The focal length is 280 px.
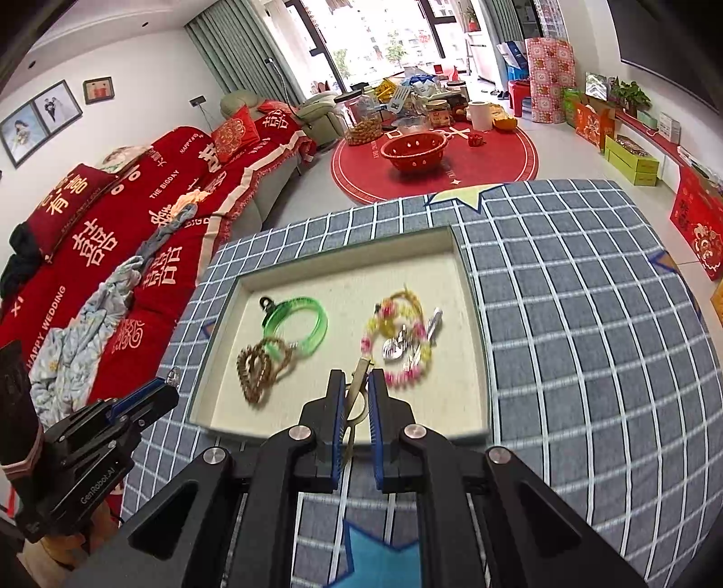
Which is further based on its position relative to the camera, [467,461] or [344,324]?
[344,324]

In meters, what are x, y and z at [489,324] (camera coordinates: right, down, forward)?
(0.123, 0.014, 0.231)

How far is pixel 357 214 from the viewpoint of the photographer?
413mm

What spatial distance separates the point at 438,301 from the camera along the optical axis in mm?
265

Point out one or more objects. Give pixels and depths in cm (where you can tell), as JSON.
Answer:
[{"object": "green bangle", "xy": [296, 326]}, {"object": "cream tray", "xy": [344, 267], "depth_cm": 33.3}, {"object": "brown bead string", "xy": [260, 367]}]

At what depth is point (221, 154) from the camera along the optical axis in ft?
5.707

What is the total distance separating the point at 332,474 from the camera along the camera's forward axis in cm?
6.8

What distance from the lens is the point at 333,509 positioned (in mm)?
183

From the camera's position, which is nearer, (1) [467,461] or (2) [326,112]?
(1) [467,461]

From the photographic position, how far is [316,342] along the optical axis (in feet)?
0.923

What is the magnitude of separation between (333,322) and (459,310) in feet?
0.429

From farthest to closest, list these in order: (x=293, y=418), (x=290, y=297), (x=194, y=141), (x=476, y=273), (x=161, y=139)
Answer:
(x=194, y=141)
(x=161, y=139)
(x=290, y=297)
(x=476, y=273)
(x=293, y=418)

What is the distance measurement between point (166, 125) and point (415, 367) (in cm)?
272.6

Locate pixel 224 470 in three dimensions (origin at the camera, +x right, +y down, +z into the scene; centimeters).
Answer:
(-3.6, 4.5, 6.2)

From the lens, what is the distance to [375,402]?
0.098 metres

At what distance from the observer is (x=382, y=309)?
0.849 feet

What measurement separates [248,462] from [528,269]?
0.956 feet

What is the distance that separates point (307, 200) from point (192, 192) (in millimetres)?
777
